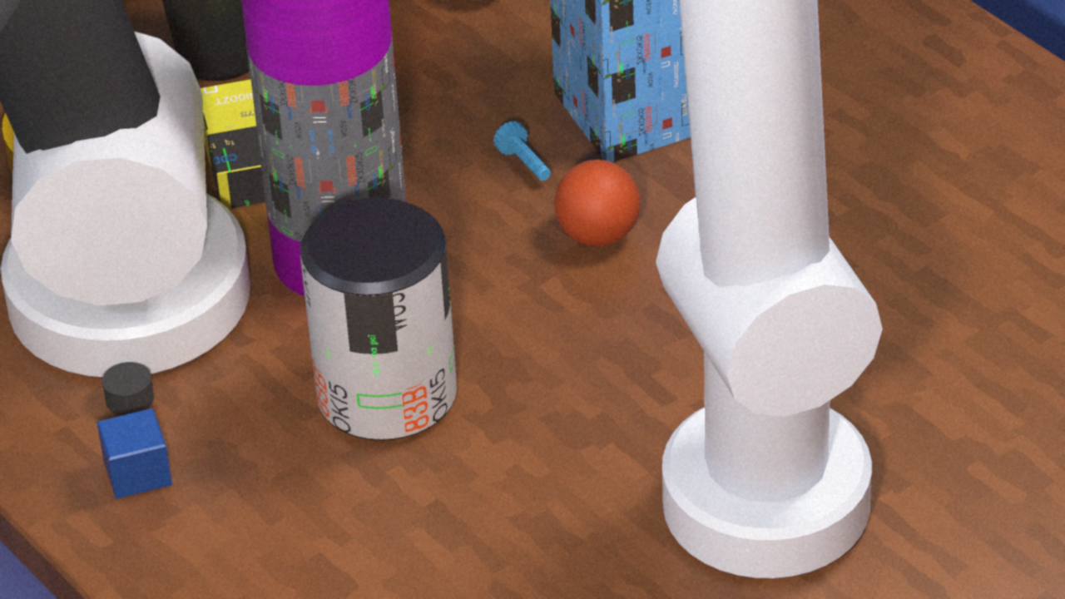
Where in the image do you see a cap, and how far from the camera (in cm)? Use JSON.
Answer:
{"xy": [128, 388], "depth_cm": 183.5}

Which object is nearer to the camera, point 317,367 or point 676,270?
point 676,270

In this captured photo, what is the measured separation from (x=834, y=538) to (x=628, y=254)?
26.0cm

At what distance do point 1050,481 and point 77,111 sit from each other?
529 millimetres

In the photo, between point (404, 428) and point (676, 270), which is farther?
point (404, 428)

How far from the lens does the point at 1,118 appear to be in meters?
2.032

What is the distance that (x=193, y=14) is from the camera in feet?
6.601

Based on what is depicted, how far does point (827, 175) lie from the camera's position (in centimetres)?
196.3

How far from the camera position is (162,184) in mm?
1787

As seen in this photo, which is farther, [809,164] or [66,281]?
[66,281]

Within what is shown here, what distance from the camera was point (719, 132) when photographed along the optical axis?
61.88 inches

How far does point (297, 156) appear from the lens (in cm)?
183.6

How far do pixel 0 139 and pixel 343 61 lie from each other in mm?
308

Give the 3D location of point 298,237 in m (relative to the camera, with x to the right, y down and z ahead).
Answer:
(-0.126, -0.033, 1.877)

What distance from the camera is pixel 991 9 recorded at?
220.7 cm

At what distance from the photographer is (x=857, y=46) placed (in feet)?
6.725

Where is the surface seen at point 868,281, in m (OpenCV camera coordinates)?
(0.182, -0.010, 1.896)

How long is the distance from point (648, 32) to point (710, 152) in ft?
1.165

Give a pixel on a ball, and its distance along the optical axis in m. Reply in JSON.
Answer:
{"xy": [596, 203], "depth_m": 1.894}
